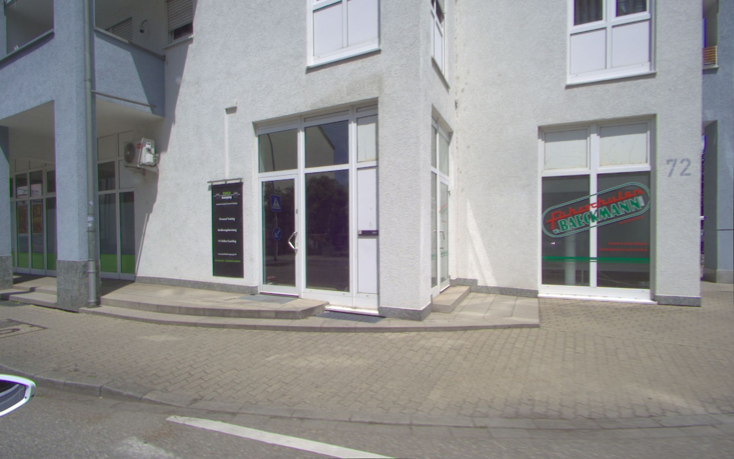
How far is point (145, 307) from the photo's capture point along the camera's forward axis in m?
6.62

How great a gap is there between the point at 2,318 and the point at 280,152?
6.35 meters

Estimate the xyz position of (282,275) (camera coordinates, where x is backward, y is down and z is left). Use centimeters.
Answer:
(-998, 101, 225)

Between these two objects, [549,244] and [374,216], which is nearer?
[374,216]

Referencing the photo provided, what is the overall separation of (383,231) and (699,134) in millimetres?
5849

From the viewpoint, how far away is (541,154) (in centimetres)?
763

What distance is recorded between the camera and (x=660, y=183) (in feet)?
22.4

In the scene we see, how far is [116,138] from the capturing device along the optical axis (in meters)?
9.71

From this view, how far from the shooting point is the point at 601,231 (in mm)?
7286

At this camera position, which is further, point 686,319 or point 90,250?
point 90,250

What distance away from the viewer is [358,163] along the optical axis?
6193 millimetres

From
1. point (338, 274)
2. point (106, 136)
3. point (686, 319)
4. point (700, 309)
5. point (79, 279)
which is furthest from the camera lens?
point (106, 136)

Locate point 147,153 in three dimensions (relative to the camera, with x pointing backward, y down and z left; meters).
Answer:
(-8.23, -1.74, 4.83)

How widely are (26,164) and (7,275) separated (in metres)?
4.27

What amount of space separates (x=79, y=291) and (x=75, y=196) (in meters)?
1.71

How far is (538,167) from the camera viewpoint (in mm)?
7611

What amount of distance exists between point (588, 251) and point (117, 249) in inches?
441

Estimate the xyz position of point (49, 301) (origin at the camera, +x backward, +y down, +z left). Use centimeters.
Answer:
(-742, 124, 628)

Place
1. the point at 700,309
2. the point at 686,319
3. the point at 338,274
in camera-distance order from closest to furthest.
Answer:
the point at 686,319 < the point at 700,309 < the point at 338,274

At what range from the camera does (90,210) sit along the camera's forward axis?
703 centimetres

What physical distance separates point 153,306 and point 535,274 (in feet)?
23.7

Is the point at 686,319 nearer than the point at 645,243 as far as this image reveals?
Yes

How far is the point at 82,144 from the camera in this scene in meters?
7.00
